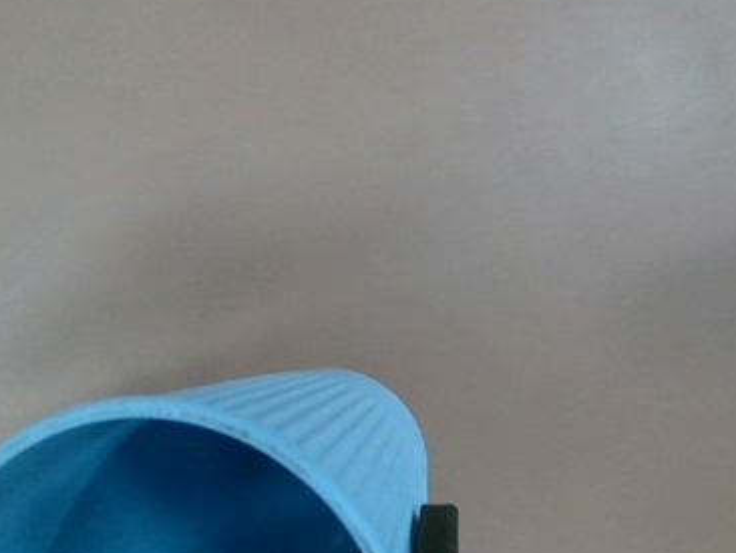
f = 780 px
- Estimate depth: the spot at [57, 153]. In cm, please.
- Close to 51.0 centimeters.
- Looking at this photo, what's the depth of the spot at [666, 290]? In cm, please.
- Maybe 48.9 centimeters.
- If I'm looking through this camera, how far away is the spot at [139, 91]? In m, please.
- About 0.505 meters from the camera.
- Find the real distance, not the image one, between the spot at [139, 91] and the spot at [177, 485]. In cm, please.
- About 35.9 centimeters apart.
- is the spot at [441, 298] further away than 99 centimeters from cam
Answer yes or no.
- no
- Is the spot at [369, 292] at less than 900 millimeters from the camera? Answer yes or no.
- yes
